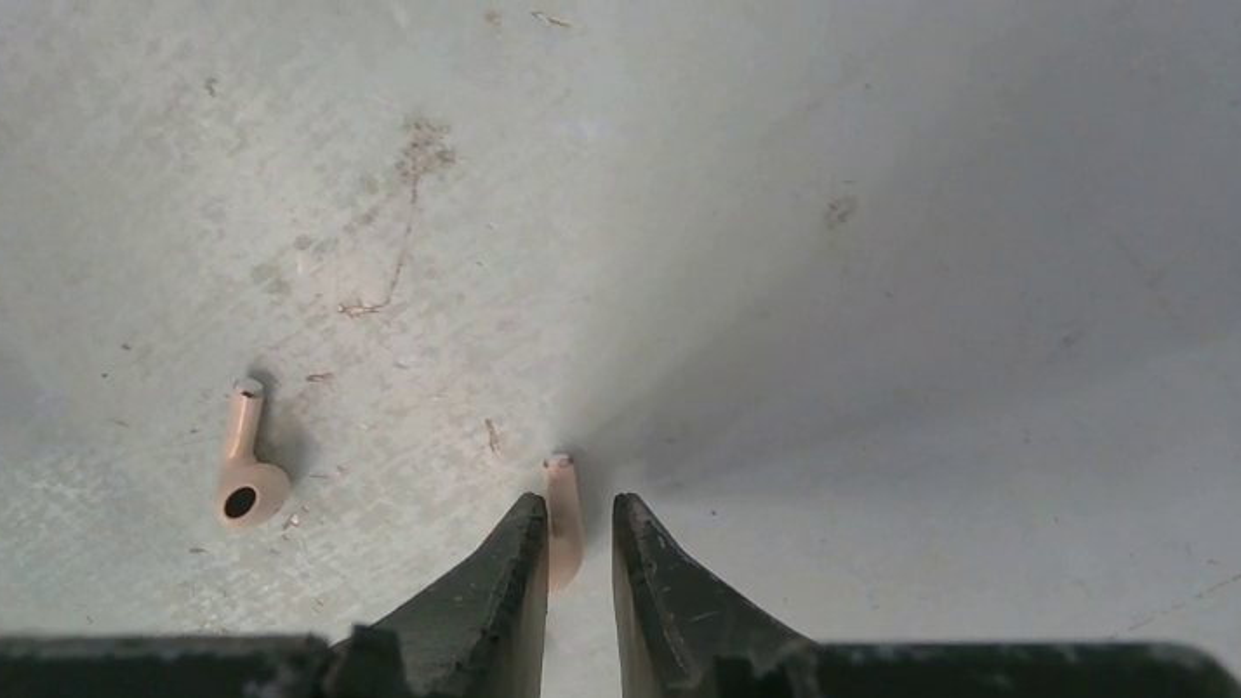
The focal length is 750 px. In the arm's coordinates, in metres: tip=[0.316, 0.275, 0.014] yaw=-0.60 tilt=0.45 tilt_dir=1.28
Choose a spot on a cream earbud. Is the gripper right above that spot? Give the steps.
Cream earbud: at (252, 490)
Going straight down, the gripper lands at: (579, 494)
Error right in the picture ≈ -0.067 m
Error up in the picture ≈ 0.000 m
Picture right, in the arm's axes = (cos(yaw), sin(yaw)) = (cos(-0.60), sin(-0.60)) = (0.825, -0.565)
Picture up, in the arm's axes = (-sin(yaw), cos(yaw)) = (0.565, 0.825)
Move = error right × picture right + error up × picture up = -0.067 × (0.825, -0.565) + 0.000 × (0.565, 0.825) = (-0.055, 0.038) m
Target = tip + move = (0.316, 0.275) + (-0.055, 0.038) = (0.261, 0.313) m
Distance to move = √((-0.055)² + 0.038²) = 0.067 m
Lined up (within 0.02 m)? 0.067 ≥ 0.02, so no
